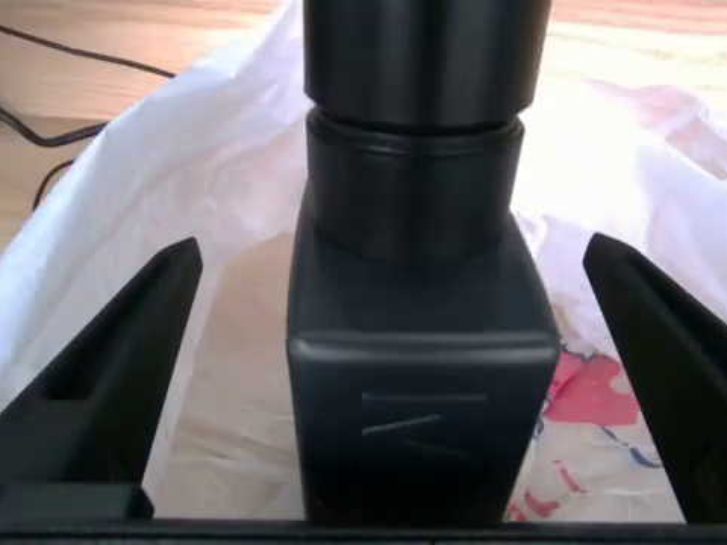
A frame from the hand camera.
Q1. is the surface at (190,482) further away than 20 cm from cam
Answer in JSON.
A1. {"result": false}

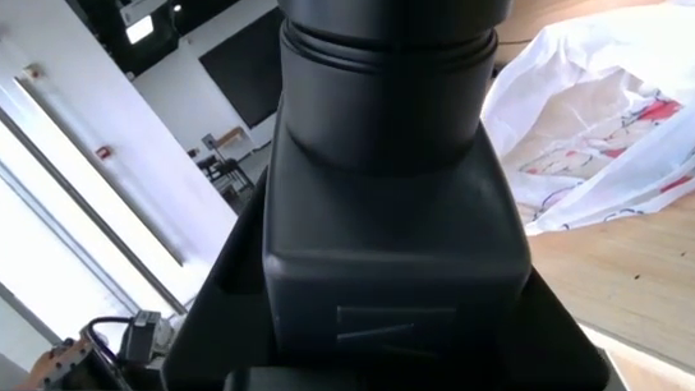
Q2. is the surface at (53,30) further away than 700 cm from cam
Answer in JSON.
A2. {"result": false}

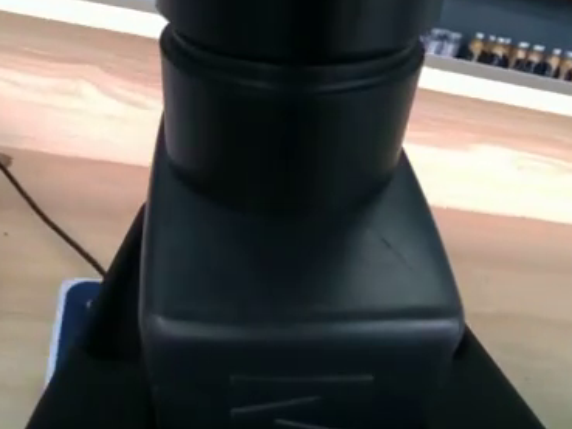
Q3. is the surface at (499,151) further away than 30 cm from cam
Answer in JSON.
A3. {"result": true}

